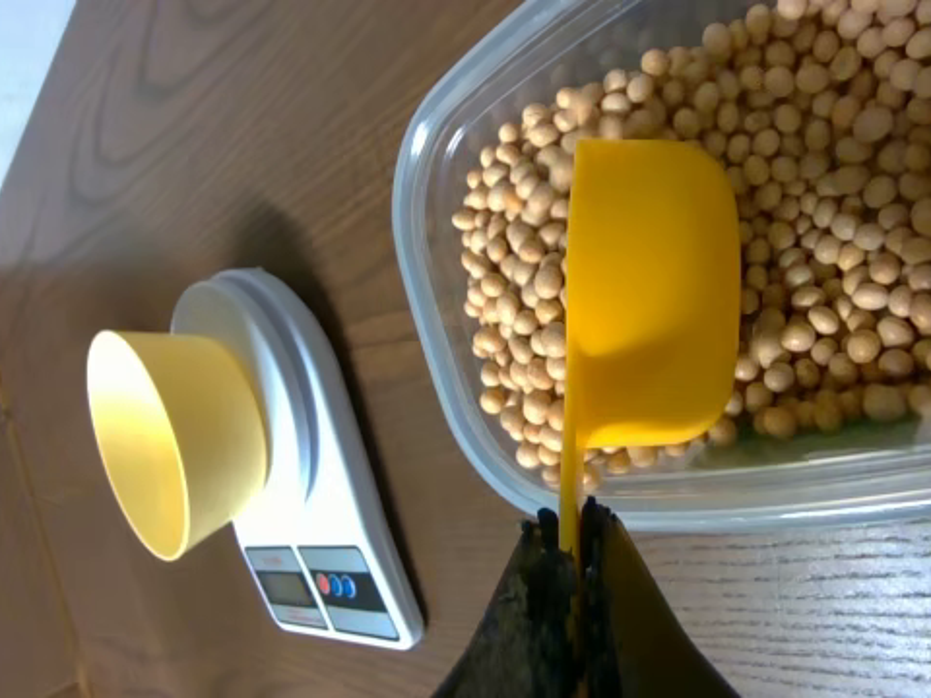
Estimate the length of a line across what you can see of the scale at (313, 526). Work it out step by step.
Actual size ≈ 21.6 cm
Opposite edges: (229, 272), (349, 641)
Apparent size = √((349 - 229)² + (641 - 272)²) = 388 px
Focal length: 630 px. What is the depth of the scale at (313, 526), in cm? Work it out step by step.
Distance from the camera = focal length · actual size / apparent size = 630 · 21.6 / 388 = 35.1 cm
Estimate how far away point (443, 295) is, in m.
0.175
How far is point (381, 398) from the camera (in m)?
0.319
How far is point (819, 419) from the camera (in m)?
0.130
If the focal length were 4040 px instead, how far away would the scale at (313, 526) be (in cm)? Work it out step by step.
Distance from the camera = focal length · actual size / apparent size = 4040 · 21.6 / 388 = 224.9 cm
